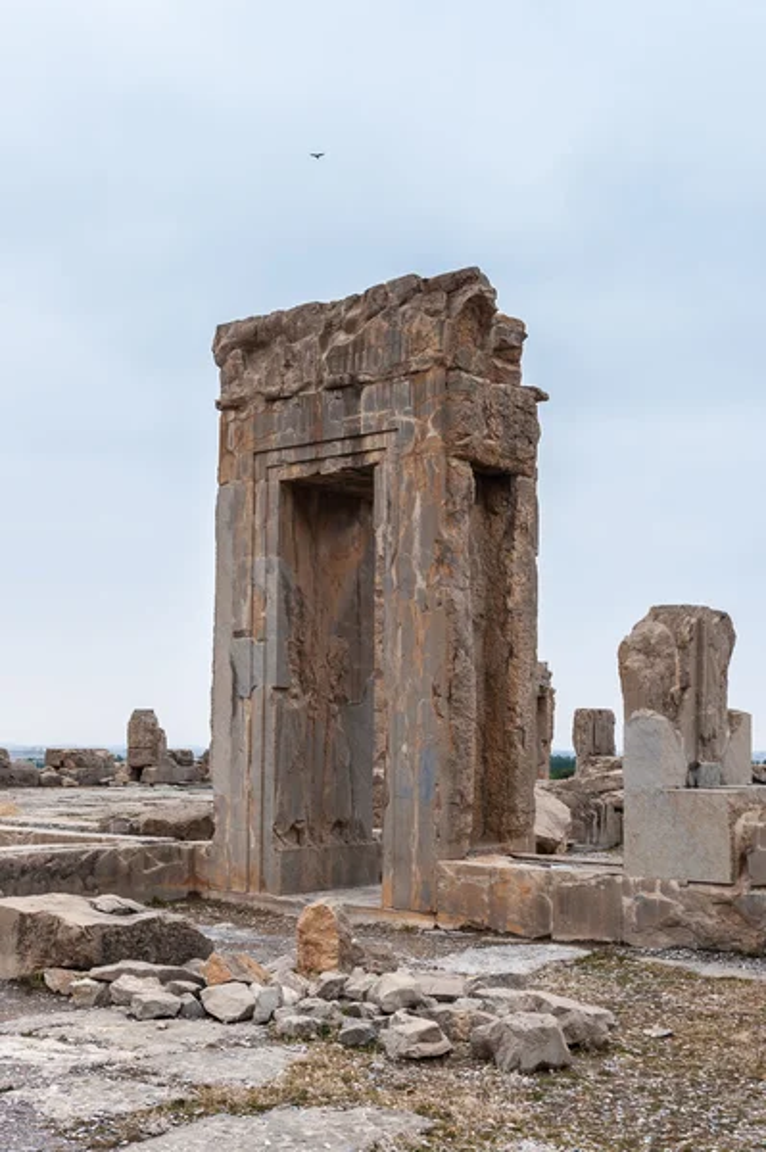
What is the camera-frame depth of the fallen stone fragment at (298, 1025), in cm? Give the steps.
Edge pixels: (274, 1027), (322, 1028)
Physical size across the line of sight ~ 18.3 cm
Size in pixels = sqrt((322 - 274)**2 + (1028 - 1027)**2) = 48 px
Focal length ~ 1380 px
Depth = focal length * physical size / size in pixels = 1380 * 18.3 / 48 = 526.1 cm
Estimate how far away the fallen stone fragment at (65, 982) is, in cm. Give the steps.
Edge pixels: (41, 974), (85, 978)
Physical size across the line of sight ~ 19.5 cm
Size in pixels = sqrt((85 - 41)**2 + (978 - 974)**2) = 44 px
Depth = focal length * physical size / size in pixels = 1380 * 19.5 / 44 = 611.6 cm
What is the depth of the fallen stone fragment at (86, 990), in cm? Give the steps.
Edge pixels: (69, 995), (109, 995)
Physical size across the line of sight ~ 17.3 cm
Size in pixels = 109 - 69 = 40 px
Depth = focal length * physical size / size in pixels = 1380 * 17.3 / 40 = 596.9 cm
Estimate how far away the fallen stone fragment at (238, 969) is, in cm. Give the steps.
Edge pixels: (201, 970), (264, 968)
Physical size across the line of sight ~ 27.7 cm
Size in pixels = sqrt((264 - 201)**2 + (970 - 968)**2) = 63 px
Depth = focal length * physical size / size in pixels = 1380 * 27.7 / 63 = 606.8 cm
